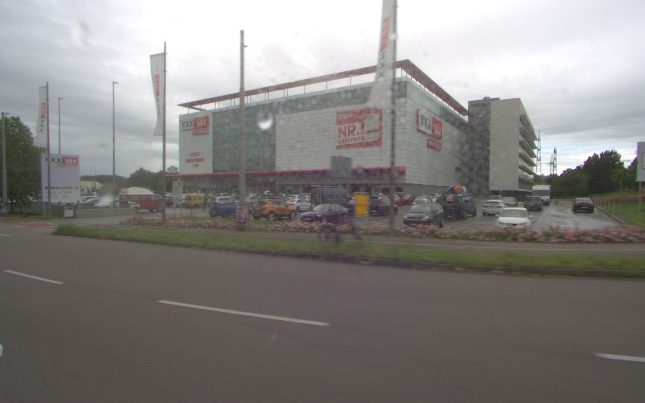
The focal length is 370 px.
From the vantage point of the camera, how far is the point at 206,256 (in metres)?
11.4

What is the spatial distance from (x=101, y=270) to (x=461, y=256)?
29.2 feet

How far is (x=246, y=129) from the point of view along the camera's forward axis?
1919 cm

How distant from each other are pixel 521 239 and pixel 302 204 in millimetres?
29865

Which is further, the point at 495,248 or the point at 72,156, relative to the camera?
the point at 72,156

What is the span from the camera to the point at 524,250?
1062 cm

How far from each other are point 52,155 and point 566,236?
3973 centimetres

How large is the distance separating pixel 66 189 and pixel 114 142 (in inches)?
282

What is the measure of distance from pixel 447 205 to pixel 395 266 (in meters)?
22.6

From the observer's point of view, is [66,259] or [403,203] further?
[403,203]

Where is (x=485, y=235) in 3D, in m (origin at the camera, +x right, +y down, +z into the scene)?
(6.07, 1.23, 13.59)

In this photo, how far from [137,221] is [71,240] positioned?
9221 millimetres

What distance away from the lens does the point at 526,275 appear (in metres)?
8.13

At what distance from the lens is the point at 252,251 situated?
12273mm

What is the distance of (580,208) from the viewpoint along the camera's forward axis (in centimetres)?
3797

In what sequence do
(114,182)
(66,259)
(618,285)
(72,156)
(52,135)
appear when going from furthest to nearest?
(114,182) > (72,156) > (52,135) > (66,259) > (618,285)

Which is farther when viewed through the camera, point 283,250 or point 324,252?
point 283,250

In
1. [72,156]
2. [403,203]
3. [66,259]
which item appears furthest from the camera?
[403,203]

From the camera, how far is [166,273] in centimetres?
842

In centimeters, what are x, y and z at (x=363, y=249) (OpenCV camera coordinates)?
(118, 132, 1062)

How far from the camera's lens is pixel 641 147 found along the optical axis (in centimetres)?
3993

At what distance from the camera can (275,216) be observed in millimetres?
29786

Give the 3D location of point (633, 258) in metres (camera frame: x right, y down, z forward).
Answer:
(7.14, 1.26, 8.34)
